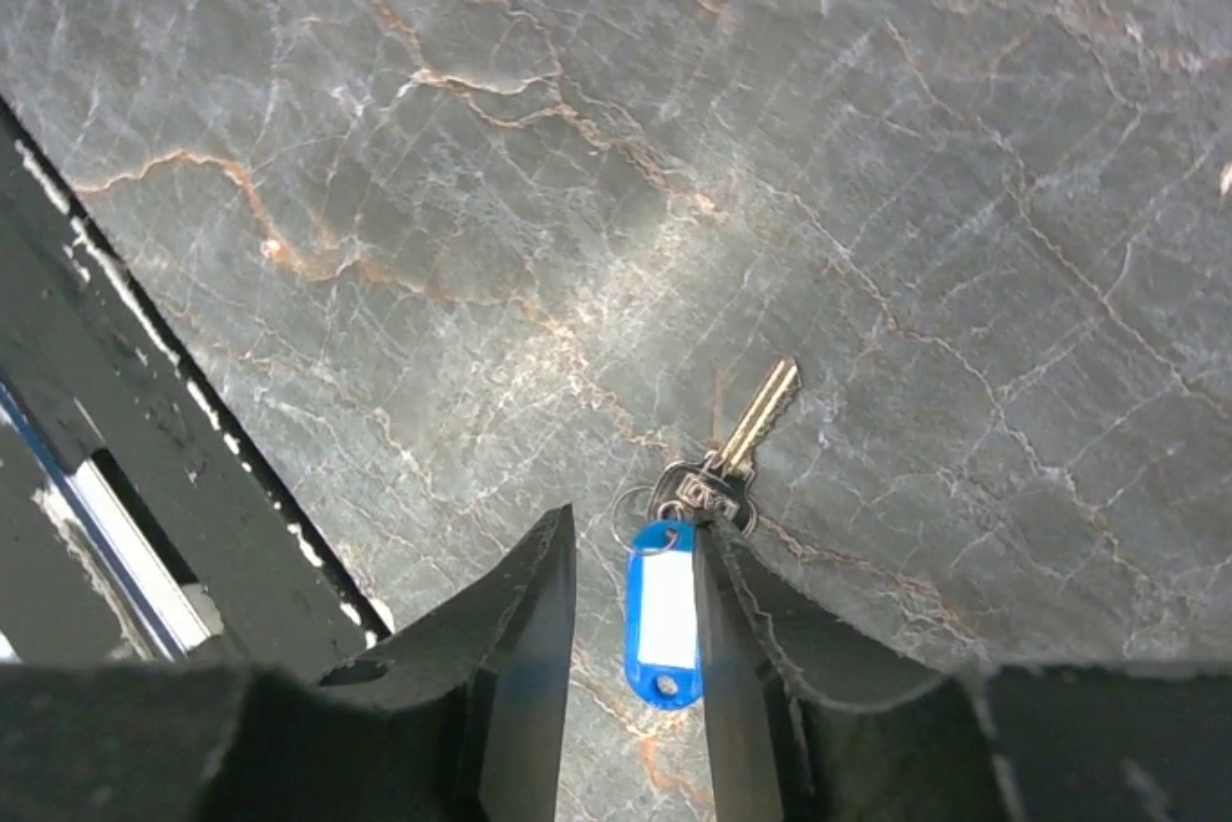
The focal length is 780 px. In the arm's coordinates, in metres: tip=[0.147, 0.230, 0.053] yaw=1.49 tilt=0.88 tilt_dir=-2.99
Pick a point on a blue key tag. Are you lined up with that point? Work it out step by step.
Blue key tag: pixel (663, 672)
Spot straight below the gripper: (683, 497)
Gap right in the image ≈ -0.005 m
Gap up in the image ≈ -0.044 m
Image right, in the arm's axes = (cos(yaw), sin(yaw)) = (cos(1.49), sin(1.49)) = (0.081, 0.997)
Image up, in the arm's axes = (-sin(yaw), cos(yaw)) = (-0.997, 0.081)
Move = gap right × image right + gap up × image up = -0.005 × (0.081, 0.997) + (-0.044) × (-0.997, 0.081) = (0.043, -0.009) m
Goal = tip + move = (0.147, 0.230) + (0.043, -0.009) = (0.190, 0.221) m
Length of the move = √(0.043² + (-0.009)²) = 0.044 m
Lined up (within 0.02 m)? 0.044 ≥ 0.02, so no
